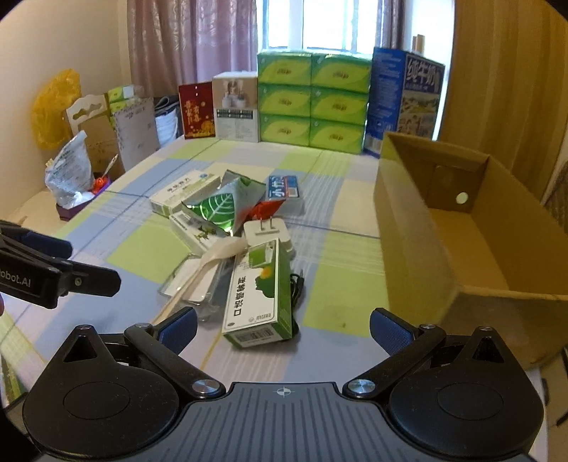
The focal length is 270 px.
Q: Check this for me: is the box seen at (x=259, y=304) narrower than 3 cm? True or false?
A: False
Q: For moving the box seen at (x=259, y=304) to the carton seen at (x=279, y=100), state the direction in the image: up or down.
A: up
Q: Judging by depth from the camera, is the carton seen at (x=279, y=100) closer or farther than the box seen at (x=259, y=304)?
A: farther
